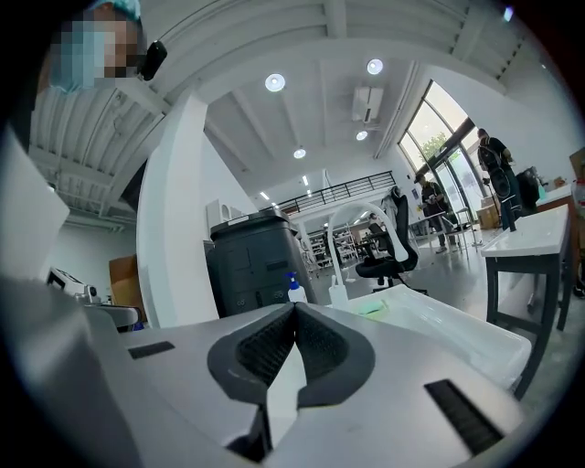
sensor-to-point 367,310 distance: 0.38 m
camera range to point 334,112: 3.81 m
depth order point 245,128 vs point 213,217 - farther: Point 245,128
